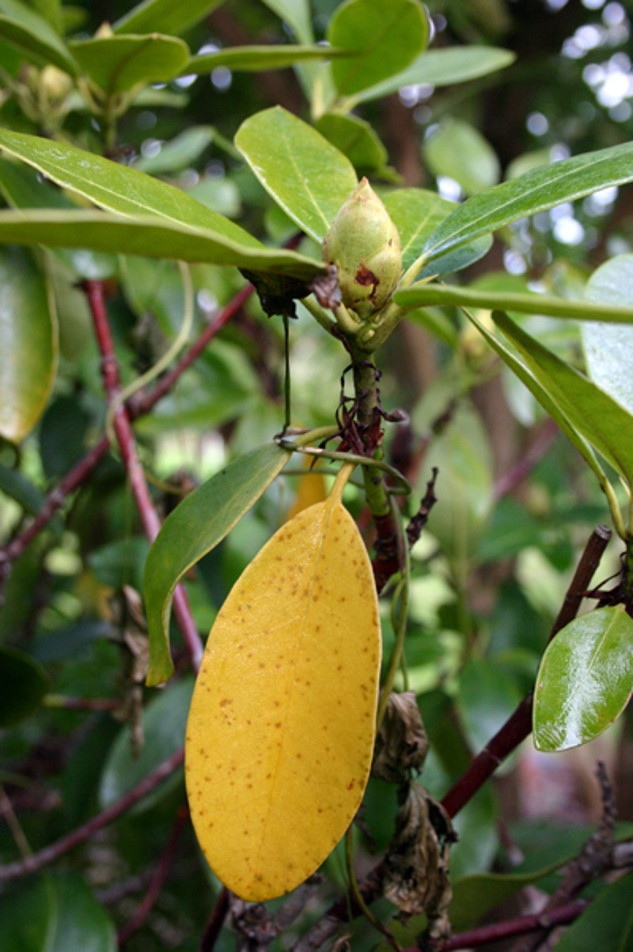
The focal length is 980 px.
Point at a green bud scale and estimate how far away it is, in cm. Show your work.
Position in the image: (364, 251)
Edges: (362, 180), (367, 318)
Size in pixels = √((367 - 362)² + (318 - 180)²) = 138 px
Physical size ≈ 3.0 cm
Distance = focal length × physical size / size in pixels = 980 × 3.0 / 138 = 21.3 cm
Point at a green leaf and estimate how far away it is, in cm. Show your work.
Position in the image: (199, 538)
Edges: (148, 681), (262, 446)
Size in pixels = √((262 - 148)² + (681 - 446)²) = 261 px
Physical size ≈ 6.1 cm
Distance = focal length × physical size / size in pixels = 980 × 6.1 / 261 = 22.9 cm
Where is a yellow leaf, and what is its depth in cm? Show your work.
Position in the image: (287, 706)
Edges: (249, 900), (345, 465)
Size in pixels = √((345 - 249)² + (900 - 465)²) = 445 px
Physical size ≈ 9.6 cm
Distance = focal length × physical size / size in pixels = 980 × 9.6 / 445 = 21.1 cm
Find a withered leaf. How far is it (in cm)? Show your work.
Position in the image: (421, 860)
Edges: (416, 784), (429, 938)
Size in pixels = √((429 - 416)² + (938 - 784)²) = 155 px
Physical size ≈ 3.8 cm
Distance = focal length × physical size / size in pixels = 980 × 3.8 / 155 = 24.0 cm
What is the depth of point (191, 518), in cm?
23.2
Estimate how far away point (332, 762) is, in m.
0.21
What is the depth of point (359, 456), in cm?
22.7
